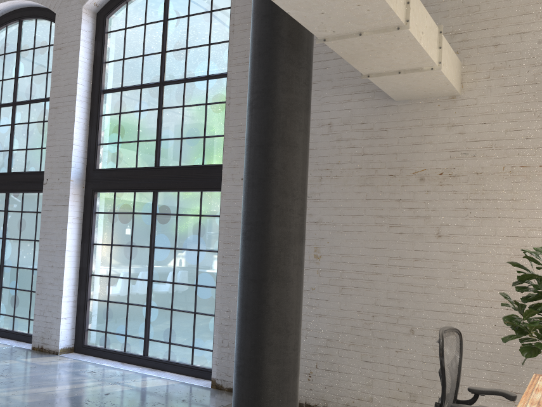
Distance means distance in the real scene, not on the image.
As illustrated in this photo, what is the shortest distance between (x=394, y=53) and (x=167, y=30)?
161 inches

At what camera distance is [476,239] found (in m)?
4.93

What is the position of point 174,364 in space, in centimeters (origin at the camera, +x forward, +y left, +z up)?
(671, 116, -193)

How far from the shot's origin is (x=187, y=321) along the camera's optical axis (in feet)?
22.2

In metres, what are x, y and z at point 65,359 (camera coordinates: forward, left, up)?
(7.09, 2.63, -1.99)

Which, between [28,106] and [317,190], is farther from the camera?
[28,106]

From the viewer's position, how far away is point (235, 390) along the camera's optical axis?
439cm

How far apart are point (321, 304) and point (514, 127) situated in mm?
2386

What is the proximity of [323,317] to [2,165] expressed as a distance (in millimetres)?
6004

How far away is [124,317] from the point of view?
23.8 feet

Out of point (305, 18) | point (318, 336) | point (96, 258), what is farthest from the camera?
point (96, 258)

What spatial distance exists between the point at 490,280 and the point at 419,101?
5.67 ft

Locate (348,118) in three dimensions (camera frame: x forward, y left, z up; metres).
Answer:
(5.61, -0.77, 0.84)

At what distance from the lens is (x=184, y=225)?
690 centimetres

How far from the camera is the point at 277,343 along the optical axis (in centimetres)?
428

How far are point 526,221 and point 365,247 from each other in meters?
1.42

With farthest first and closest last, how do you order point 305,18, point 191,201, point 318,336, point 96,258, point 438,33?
point 96,258 → point 191,201 → point 318,336 → point 438,33 → point 305,18

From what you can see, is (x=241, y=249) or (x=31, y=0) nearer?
(x=241, y=249)

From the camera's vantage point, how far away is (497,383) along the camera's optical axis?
15.6 feet

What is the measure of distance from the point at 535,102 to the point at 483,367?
2269 millimetres

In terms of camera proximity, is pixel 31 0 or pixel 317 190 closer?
pixel 317 190

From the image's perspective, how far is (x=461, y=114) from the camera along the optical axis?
5.09 m

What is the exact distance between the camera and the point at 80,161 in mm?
7661
